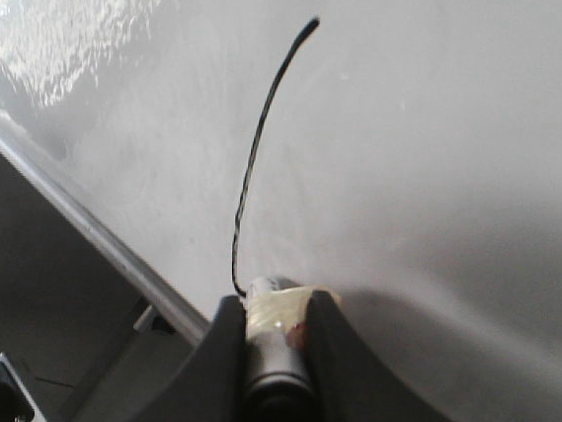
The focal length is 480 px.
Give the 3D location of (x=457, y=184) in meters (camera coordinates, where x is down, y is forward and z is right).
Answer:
(-0.008, 0.145, 0.053)

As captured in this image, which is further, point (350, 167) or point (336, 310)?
point (350, 167)

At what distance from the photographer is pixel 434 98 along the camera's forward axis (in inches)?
5.78

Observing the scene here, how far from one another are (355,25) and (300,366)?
0.366 feet

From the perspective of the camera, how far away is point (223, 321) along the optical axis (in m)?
0.096

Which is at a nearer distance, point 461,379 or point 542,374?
point 542,374

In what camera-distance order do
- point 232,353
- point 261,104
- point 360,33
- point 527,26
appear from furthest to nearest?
1. point 261,104
2. point 360,33
3. point 527,26
4. point 232,353

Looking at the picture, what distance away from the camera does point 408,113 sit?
0.497 feet

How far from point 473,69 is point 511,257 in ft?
0.179

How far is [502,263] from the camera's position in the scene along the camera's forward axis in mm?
140

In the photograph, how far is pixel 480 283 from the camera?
145 mm

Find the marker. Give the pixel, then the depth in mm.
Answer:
(273, 303), 112 mm

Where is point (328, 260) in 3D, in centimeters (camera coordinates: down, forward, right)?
(1.8, 17.8, 1.7)

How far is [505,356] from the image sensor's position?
0.158m

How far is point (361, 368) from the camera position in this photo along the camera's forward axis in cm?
8.0

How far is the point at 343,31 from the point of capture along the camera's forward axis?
159 millimetres

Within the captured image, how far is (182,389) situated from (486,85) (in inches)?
4.54

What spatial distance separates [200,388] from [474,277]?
100 mm
